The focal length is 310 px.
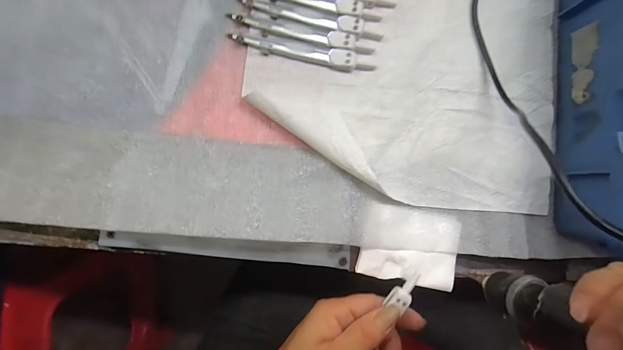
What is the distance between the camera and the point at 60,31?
256 millimetres

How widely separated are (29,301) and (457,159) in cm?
57.9

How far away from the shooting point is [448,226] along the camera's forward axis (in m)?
0.275

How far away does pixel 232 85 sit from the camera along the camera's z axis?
0.869 feet

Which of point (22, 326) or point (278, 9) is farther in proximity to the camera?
point (22, 326)

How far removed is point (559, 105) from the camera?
0.289 m

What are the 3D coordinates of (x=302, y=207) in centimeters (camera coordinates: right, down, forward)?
(-0.8, 2.6, 24.5)

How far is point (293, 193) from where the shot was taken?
24.8 centimetres

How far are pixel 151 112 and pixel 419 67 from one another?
0.239 m

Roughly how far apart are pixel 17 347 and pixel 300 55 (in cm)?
54.4

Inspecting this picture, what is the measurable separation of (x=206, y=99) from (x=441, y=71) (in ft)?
0.700

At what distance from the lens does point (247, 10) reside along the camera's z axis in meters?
0.269

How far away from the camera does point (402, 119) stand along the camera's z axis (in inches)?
10.82

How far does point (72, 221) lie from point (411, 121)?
0.285 m

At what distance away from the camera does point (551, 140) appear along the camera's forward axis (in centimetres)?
28.8

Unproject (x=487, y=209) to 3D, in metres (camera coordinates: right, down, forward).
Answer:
(0.157, 0.031, 0.274)

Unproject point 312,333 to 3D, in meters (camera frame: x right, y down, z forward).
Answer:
(0.001, 0.116, 0.225)

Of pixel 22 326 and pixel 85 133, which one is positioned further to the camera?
pixel 22 326

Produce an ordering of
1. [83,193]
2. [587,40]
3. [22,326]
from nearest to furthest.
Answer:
[83,193] < [587,40] < [22,326]

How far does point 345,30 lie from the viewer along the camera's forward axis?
0.269 m

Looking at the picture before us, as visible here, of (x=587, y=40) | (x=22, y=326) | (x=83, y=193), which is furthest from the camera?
(x=22, y=326)

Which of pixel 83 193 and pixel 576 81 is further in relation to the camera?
pixel 576 81

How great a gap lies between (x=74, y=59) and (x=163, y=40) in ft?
0.242
